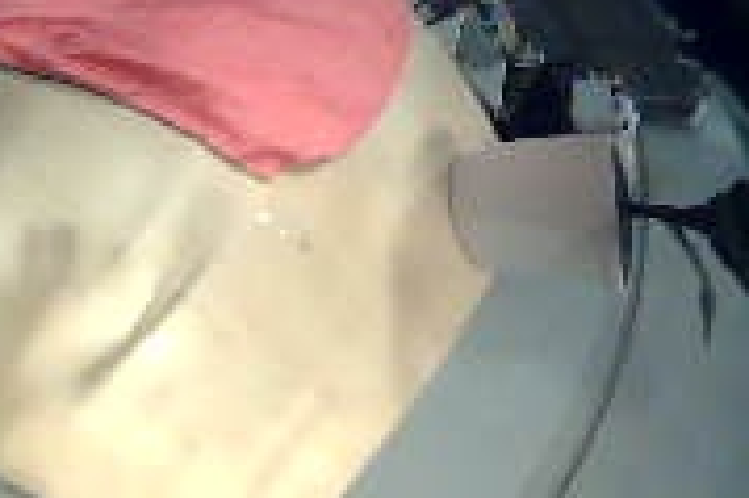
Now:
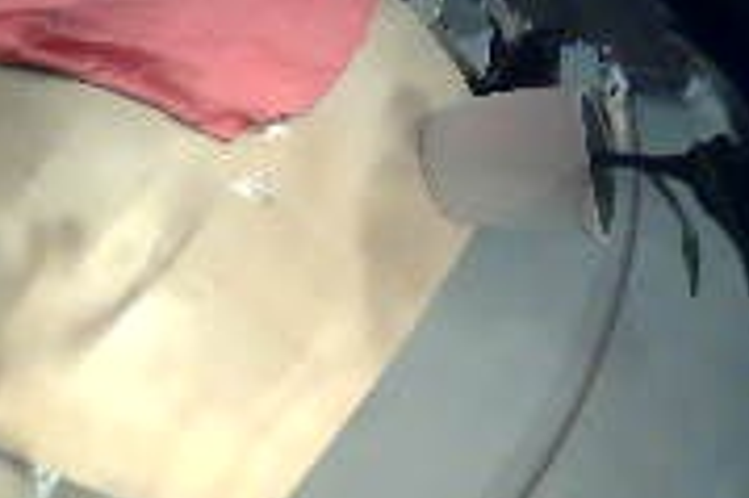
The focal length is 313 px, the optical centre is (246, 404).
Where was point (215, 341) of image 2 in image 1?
[241, 382]
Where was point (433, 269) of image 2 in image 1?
[455, 312]
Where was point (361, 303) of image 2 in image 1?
[387, 346]
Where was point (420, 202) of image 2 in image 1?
[447, 244]
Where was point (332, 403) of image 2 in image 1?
[353, 446]
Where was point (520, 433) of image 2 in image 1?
[531, 470]
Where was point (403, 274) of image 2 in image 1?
[428, 316]
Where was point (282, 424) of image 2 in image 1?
[302, 467]
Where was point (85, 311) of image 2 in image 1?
[108, 347]
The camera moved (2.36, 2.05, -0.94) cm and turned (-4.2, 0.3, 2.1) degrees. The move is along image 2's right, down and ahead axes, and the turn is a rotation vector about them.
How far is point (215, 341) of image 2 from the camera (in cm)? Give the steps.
Same point in image 1: (241, 382)
Lens distortion: small
Corrected for the turn = (241, 382) rotated by (4.2, -0.3, -2.1) degrees = (238, 359)
Disparity in x = 238 - 215 = 23 px
Pixels from centre = 238 - 246 = -8 px
Depth = (focal length × move right - pixels from centre × move ahead) / disparity = (313 × 2.36 - (-8) × (-0.94)) / 23 = (738.68 - 7.52) / 23 = 731.16 / 23 = 31.8 cm
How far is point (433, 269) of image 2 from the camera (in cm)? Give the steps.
Same point in image 1: (455, 312)
Lens distortion: too large to triangulate
Estimated depth ≈ 37.1 cm
